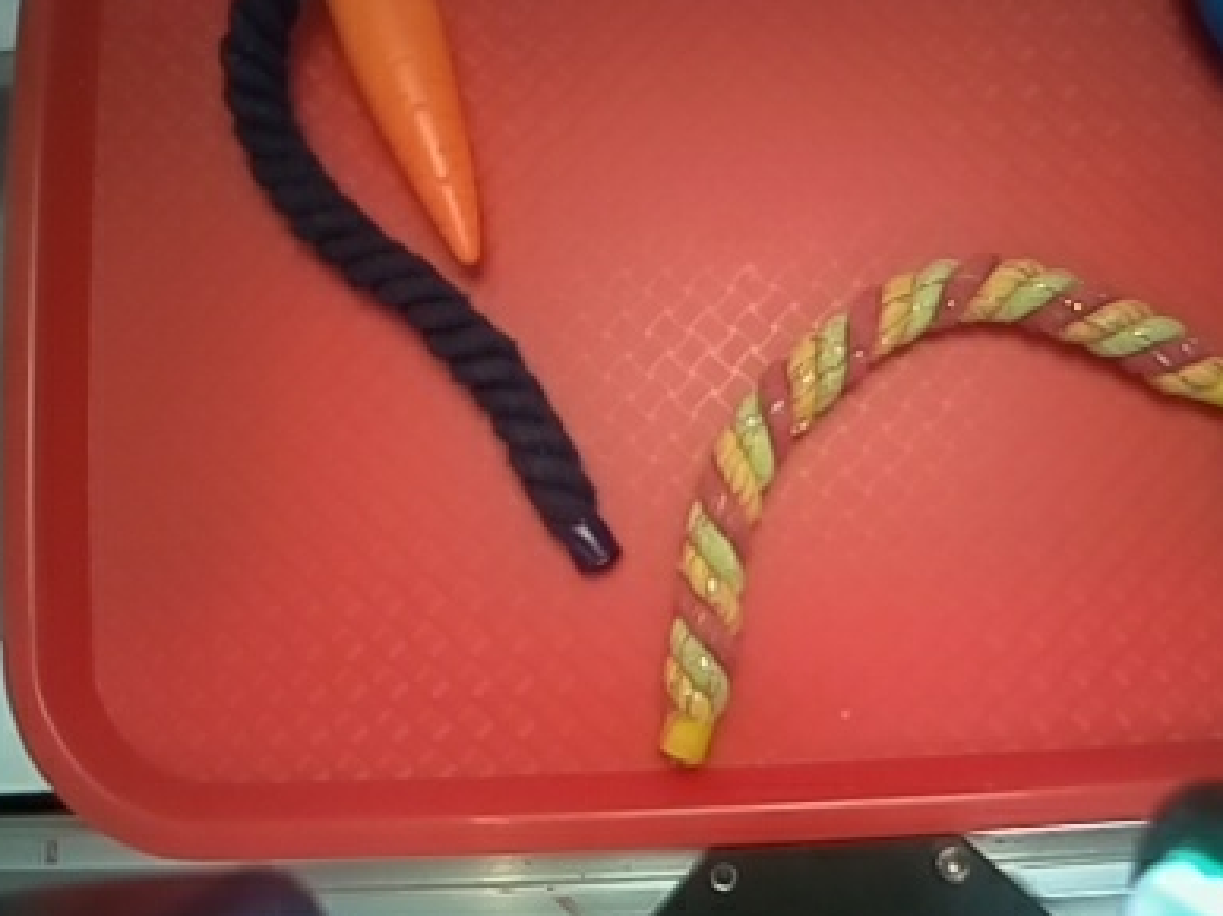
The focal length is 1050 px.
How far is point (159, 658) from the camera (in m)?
0.276
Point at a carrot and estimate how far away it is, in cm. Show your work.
Location: (406, 90)
Opposite edges: (370, 118), (460, 88)
Size in pixels = √((460 - 370)² + (118 - 88)²) = 95 px
True size ≈ 2.6 cm
Distance from the camera = focal length · true size / size in pixels = 1050 · 2.6 / 95 = 28.7 cm
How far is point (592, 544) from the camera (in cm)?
27.2
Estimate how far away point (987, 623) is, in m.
0.279
